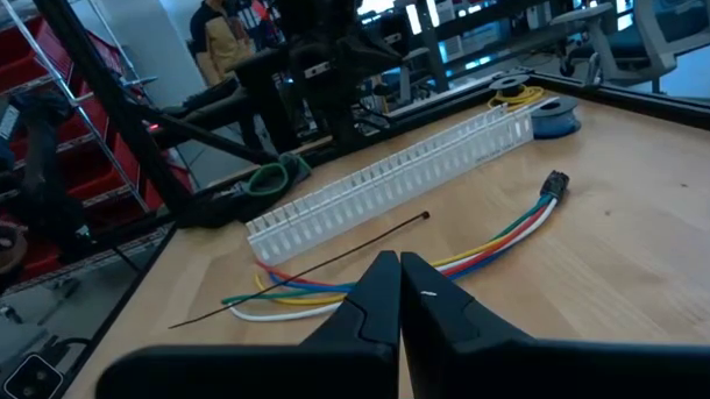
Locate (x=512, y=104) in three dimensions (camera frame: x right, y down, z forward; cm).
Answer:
(27.4, -16.6, 65.8)

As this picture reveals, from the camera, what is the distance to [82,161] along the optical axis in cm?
202.1

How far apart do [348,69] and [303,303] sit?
0.307 metres

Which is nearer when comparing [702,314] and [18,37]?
[702,314]

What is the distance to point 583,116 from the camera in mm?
558

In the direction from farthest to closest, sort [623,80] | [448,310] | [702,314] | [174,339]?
1. [623,80]
2. [174,339]
3. [702,314]
4. [448,310]

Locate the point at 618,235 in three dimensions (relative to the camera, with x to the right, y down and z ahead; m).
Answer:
(0.229, 0.031, 0.326)

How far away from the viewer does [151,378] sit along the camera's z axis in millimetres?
36

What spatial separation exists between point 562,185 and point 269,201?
16.84 inches

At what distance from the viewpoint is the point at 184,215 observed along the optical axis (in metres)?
0.677

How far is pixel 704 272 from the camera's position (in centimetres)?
26.3

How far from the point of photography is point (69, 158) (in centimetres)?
201.0

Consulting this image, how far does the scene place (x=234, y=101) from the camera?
0.949m

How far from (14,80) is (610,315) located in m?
2.440

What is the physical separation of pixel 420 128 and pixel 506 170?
266 millimetres

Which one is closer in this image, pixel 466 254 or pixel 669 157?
pixel 466 254

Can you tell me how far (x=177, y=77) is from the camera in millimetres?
3632

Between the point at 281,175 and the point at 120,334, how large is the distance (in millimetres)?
325

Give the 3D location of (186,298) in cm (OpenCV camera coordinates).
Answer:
(-20.7, 12.2, 46.5)

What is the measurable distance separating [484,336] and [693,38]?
6.747 ft

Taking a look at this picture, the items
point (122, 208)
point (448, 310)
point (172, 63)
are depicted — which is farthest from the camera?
point (172, 63)

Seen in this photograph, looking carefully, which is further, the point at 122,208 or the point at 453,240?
the point at 122,208

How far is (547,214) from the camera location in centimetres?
36.3
